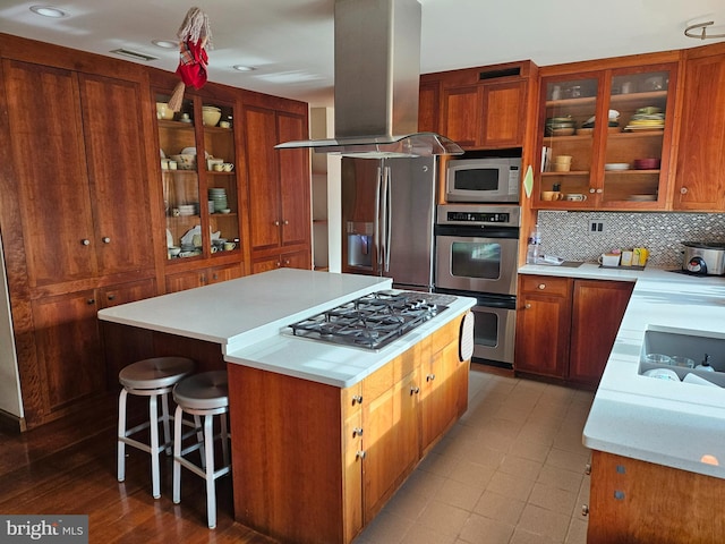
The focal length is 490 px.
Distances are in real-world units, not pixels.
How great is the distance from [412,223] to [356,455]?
8.05 ft

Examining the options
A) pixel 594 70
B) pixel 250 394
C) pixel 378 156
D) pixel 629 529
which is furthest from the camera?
pixel 594 70

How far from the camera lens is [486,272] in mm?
3875

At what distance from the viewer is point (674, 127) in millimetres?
3355

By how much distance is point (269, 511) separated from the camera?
81.4 inches

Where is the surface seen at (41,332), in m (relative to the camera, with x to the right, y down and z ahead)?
(-1.97, 0.37, 3.02)

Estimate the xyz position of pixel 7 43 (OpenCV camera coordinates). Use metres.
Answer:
(-1.99, -1.28, 2.75)

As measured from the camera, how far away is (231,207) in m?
4.29

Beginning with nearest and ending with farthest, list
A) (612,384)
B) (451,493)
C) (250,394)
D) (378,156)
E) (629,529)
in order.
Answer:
1. (629,529)
2. (612,384)
3. (250,394)
4. (451,493)
5. (378,156)

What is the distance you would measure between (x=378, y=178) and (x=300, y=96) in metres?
1.28

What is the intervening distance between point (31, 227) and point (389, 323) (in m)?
2.22

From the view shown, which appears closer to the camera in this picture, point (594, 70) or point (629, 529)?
point (629, 529)

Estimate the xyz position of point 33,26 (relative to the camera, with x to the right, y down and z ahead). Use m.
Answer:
(-1.77, -1.32, 2.64)

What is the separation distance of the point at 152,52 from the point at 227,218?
1483mm

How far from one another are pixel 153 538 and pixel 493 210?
2989 millimetres

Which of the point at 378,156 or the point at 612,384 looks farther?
the point at 378,156

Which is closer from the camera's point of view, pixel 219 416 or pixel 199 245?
pixel 219 416

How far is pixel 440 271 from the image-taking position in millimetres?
4062

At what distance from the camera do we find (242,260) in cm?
440

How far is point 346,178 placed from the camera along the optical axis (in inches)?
168

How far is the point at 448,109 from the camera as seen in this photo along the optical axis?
3.85 m

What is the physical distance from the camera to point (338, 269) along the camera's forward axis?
633cm

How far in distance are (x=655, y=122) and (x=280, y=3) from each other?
2.67 metres
